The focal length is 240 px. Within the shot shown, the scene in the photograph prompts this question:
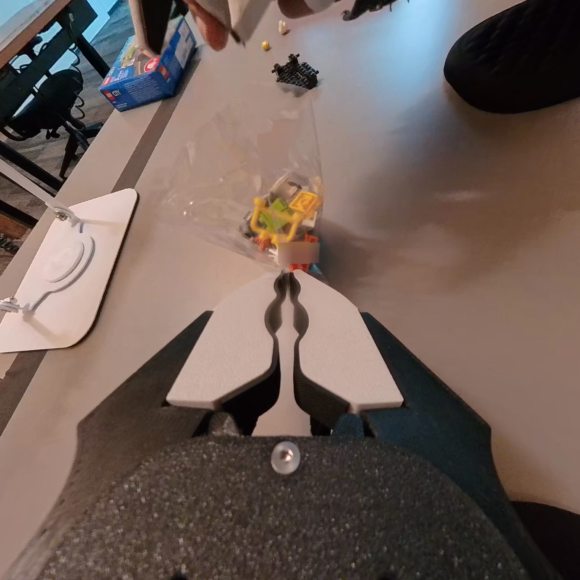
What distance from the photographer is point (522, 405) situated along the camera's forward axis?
0.134 metres

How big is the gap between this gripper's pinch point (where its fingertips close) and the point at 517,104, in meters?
0.247

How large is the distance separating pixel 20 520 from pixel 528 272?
16.78 inches

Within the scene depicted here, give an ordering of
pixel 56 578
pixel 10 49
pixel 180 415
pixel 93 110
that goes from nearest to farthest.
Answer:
pixel 56 578, pixel 180 415, pixel 10 49, pixel 93 110

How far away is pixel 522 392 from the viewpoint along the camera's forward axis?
0.448 ft

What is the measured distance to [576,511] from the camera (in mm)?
114

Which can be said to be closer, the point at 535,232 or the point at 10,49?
the point at 535,232

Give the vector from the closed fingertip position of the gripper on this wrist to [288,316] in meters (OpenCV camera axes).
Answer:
(-0.001, 0.031, 0.055)

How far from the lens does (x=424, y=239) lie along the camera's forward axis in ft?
0.622

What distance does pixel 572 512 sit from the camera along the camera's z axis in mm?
115

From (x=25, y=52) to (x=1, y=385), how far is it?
2.147 metres

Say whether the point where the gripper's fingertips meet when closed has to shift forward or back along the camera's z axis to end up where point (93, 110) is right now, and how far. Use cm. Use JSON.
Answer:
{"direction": "forward", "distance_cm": 244.9}

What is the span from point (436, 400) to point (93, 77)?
4821 millimetres

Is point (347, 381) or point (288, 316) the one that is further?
point (288, 316)

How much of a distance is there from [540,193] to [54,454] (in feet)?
1.460

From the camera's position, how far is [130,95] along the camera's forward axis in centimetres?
44.8

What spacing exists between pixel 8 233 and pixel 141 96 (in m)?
2.401

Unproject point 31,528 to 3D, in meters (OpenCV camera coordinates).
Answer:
(-0.205, 0.189, 0.193)

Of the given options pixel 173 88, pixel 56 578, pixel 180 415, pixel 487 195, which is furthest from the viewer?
pixel 173 88

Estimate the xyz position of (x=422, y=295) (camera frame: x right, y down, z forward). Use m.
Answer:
(0.095, 0.004, 0.174)

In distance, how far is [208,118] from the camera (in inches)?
14.46

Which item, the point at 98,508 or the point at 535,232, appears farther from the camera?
the point at 535,232

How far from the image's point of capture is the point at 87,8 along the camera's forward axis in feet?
4.499

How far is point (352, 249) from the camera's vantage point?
0.673 ft

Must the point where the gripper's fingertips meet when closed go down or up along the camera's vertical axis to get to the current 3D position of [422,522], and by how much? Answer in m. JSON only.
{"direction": "down", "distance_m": 0.049}

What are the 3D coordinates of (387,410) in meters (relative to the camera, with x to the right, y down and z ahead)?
(0.025, 0.031, 0.062)

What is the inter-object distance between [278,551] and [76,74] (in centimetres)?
267.4
